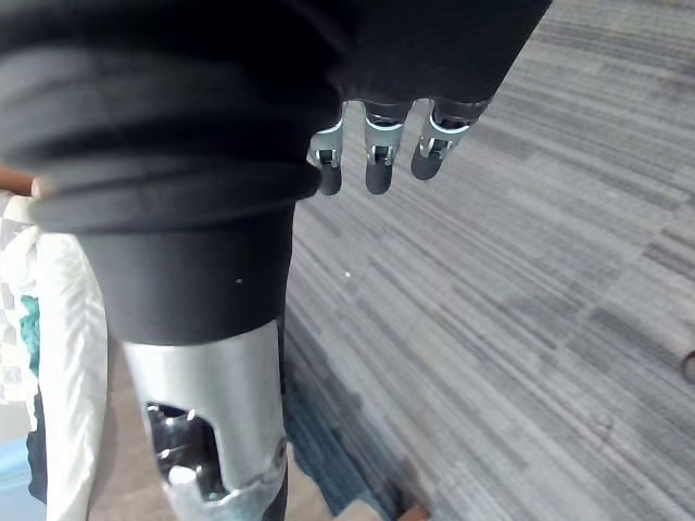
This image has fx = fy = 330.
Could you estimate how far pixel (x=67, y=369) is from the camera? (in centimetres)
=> 76.2 cm
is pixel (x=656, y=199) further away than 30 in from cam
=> No
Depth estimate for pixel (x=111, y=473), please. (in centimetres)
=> 61.9 cm
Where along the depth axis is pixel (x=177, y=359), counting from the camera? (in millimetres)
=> 48 mm
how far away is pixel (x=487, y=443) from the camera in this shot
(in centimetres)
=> 66.2 cm
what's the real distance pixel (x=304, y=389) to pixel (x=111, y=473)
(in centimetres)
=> 59.6 cm
